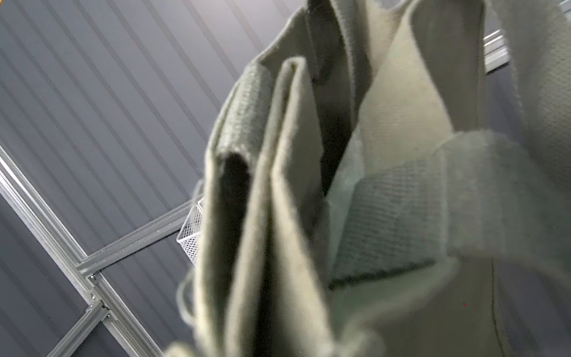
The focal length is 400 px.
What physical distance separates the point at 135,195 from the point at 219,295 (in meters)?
0.746

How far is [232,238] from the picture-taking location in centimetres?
7.4

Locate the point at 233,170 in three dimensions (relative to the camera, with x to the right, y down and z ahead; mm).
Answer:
(-11, -2, 77)

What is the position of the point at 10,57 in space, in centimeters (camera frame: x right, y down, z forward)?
(-51.8, -21.2, 69.4)

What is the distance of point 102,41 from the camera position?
2.039 feet

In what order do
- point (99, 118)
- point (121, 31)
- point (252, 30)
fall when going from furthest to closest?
point (99, 118), point (121, 31), point (252, 30)

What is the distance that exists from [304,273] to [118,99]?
2.239ft

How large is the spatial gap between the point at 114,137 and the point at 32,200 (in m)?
0.299

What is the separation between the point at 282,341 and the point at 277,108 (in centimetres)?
4.2

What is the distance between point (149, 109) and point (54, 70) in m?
0.199

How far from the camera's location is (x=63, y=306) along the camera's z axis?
2.869 ft

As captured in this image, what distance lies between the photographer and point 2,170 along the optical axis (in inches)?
32.26

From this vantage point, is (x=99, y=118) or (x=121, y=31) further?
(x=99, y=118)

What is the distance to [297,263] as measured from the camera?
0.070m

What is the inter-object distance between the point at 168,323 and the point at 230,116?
0.931 m

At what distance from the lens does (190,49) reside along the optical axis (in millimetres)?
584

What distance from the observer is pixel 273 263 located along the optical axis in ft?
0.237

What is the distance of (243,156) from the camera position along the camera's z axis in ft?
0.248

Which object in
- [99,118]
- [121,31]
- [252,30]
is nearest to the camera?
[252,30]

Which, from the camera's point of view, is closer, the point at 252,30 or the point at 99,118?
the point at 252,30

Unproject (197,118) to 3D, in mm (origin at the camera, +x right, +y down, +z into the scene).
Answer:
(-147, -94, 638)

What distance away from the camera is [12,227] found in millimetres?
835
